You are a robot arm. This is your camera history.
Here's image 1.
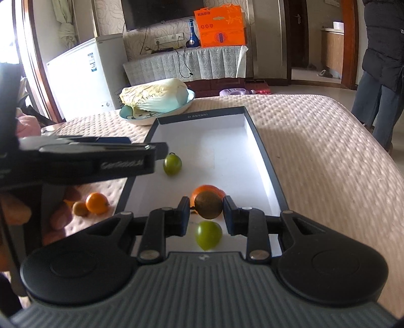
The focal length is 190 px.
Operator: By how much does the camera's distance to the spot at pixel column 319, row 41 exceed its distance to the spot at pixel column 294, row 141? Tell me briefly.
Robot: 2097 mm farther.
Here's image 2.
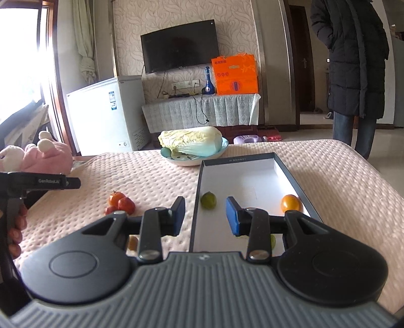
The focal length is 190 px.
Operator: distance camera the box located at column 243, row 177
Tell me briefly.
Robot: Maybe 417 mm.
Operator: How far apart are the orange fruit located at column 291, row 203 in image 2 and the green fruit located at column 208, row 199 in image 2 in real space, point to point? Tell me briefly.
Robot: My estimate is 142 mm.
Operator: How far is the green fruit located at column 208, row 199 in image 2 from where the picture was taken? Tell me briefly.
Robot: 323 mm.
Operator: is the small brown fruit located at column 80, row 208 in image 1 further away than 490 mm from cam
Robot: No.
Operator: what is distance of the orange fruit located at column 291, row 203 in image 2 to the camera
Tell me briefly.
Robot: Depth: 268 mm.
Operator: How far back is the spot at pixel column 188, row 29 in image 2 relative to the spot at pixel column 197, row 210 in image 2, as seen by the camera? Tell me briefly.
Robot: Depth difference is 1495 mm.
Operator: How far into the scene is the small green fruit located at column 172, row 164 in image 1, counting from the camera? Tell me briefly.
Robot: It's roughly 261 mm from the lens.
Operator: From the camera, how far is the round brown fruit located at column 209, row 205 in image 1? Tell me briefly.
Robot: It's roughly 129 mm from the lens.
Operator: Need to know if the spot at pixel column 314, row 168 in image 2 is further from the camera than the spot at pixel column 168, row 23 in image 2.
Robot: No.
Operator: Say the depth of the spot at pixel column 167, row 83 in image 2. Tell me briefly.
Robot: It's roughly 2191 mm from the lens.
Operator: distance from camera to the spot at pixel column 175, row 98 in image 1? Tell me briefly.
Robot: Its depth is about 417 mm.
